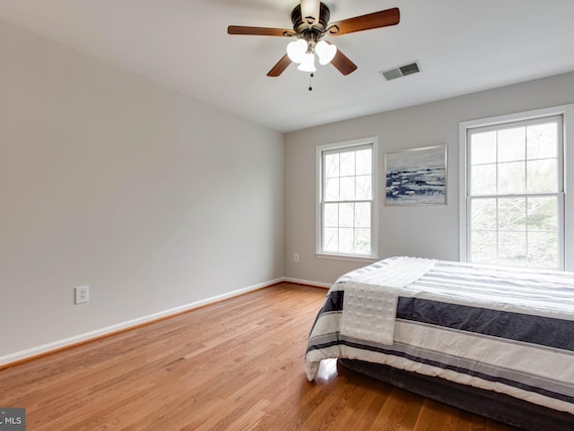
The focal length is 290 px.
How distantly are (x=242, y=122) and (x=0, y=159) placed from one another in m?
2.67

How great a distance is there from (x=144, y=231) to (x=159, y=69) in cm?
159

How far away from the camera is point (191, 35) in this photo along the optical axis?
2.22 m

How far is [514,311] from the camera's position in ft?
4.99

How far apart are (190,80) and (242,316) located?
255 cm

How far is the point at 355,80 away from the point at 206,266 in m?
2.71

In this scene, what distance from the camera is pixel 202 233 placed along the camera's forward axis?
11.4 ft

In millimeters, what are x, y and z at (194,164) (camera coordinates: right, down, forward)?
(-1109, -612, 3395)

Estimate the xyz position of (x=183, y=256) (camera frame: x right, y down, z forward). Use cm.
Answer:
(-119, 47, 327)

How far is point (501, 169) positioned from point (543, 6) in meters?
1.68

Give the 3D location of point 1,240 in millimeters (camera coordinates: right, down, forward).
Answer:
(-2065, 182, 2019)

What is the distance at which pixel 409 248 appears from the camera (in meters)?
3.71

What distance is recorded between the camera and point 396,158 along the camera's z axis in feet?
12.4

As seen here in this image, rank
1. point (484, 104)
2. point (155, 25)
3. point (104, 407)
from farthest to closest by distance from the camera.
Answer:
point (484, 104) → point (155, 25) → point (104, 407)

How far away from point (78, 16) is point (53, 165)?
112cm

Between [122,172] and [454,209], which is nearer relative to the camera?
[122,172]

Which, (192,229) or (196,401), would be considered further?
(192,229)

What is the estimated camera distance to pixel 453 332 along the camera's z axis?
1.61 metres

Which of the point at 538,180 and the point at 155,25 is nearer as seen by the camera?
the point at 155,25

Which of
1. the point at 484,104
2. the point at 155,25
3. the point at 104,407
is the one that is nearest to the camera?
the point at 104,407

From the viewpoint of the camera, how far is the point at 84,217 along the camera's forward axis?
2.45 meters

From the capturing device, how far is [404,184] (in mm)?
3748

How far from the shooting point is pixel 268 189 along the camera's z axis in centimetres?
452
